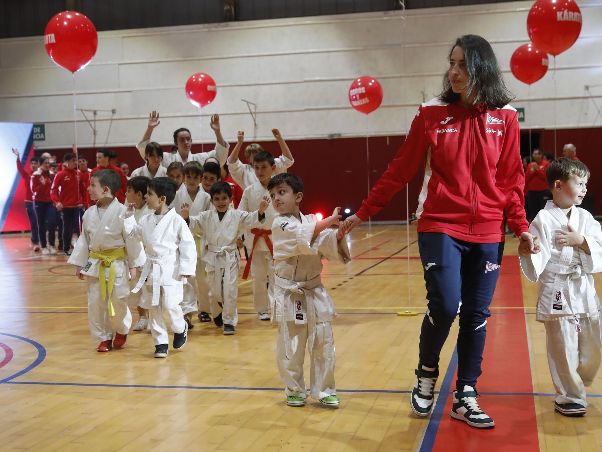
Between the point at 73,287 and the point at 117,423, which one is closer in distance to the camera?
the point at 117,423

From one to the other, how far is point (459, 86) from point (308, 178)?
45.9 feet

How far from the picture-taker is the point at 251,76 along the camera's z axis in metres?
16.4

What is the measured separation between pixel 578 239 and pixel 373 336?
202 centimetres

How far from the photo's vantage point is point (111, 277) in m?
4.46

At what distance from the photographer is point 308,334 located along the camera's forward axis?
3181 millimetres

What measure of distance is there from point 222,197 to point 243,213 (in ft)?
0.71

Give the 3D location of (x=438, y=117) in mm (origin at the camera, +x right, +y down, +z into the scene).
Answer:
(596, -469, 2752)

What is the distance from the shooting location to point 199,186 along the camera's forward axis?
5.60 m

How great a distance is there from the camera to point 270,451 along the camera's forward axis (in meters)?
2.60

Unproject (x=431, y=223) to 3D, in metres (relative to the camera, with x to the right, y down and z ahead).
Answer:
(0.56, -0.01, 2.73)

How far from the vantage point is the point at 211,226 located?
203 inches

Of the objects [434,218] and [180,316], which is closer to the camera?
[434,218]

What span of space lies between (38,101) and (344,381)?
16.4 metres

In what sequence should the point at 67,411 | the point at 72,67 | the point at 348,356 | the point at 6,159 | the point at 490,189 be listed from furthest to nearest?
the point at 6,159, the point at 72,67, the point at 348,356, the point at 67,411, the point at 490,189

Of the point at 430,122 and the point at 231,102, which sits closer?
the point at 430,122

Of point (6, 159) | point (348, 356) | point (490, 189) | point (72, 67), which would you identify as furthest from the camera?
point (6, 159)

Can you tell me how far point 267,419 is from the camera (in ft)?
9.80

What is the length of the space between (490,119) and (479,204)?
0.38 metres

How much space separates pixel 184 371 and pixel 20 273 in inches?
238

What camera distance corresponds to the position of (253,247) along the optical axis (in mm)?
5354

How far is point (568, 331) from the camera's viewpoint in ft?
9.58

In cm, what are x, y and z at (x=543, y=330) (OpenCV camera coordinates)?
(174, 75, 457)
